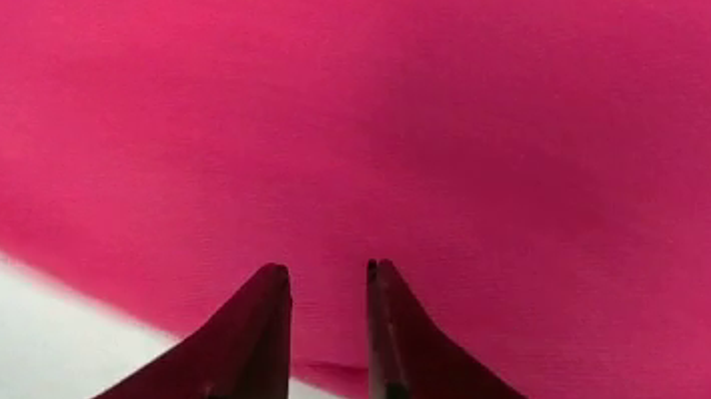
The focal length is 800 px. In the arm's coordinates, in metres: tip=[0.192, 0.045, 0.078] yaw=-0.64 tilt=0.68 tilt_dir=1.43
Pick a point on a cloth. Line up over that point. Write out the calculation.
Cloth: at (573, 5)
Where the gripper would land: (410, 198)
Gap right in the image ≈ 0.036 m
Gap up in the image ≈ 0.047 m
Image right, in the arm's axes = (cos(yaw), sin(yaw)) = (cos(-0.64), sin(-0.64)) = (0.802, -0.597)
Image up, in the arm's axes = (-sin(yaw), cos(yaw)) = (0.597, 0.802)
Move = gap right · image right + gap up · image up = 0.036 · (0.802, -0.597) + 0.047 · (0.597, 0.802) = (0.057, 0.016) m
Target = tip + move = (0.192, 0.045) + (0.057, 0.016) = (0.249, 0.061) m
Length of the move = √(0.057² + 0.016²) = 0.059 m
Lined up already (within 0.02 m)? 0.059 ≥ 0.02, so no
